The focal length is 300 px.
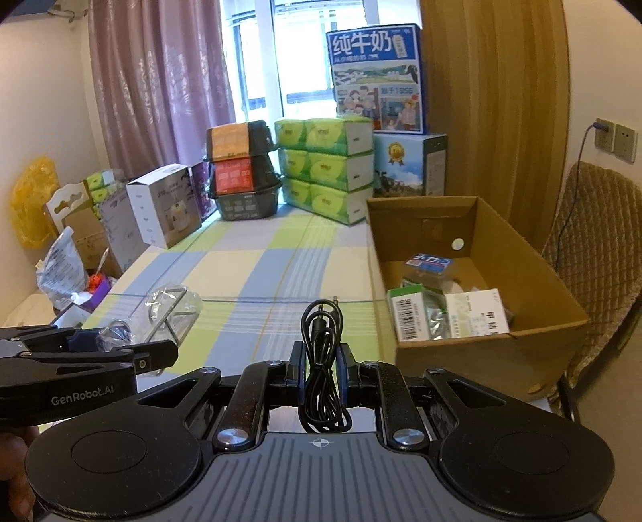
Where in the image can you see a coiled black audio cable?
(321, 345)

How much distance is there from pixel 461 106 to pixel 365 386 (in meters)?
0.84

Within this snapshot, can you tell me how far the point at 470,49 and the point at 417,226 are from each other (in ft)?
1.87

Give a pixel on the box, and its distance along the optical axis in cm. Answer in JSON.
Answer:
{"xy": [494, 349], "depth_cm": 22.5}

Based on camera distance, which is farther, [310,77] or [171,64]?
[310,77]

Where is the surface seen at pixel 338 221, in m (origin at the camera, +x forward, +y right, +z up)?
(0.719, 0.043, 0.135)

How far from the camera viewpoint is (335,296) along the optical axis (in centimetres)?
49.9

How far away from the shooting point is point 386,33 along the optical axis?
50.1 cm

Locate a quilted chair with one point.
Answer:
(598, 257)

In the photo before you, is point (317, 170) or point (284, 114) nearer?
point (317, 170)

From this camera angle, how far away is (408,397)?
0.236ft

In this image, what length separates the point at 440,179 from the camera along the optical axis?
0.68 metres

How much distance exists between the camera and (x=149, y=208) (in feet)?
2.13

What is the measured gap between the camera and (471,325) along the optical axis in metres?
0.32

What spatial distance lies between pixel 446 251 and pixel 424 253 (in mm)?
47

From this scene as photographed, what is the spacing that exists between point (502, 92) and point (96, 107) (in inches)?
91.21

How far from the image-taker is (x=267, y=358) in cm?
40.0

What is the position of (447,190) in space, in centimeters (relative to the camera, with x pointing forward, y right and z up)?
(80.3, 37.3, 25.6)

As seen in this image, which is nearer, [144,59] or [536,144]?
[536,144]

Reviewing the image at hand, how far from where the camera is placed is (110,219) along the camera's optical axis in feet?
3.68
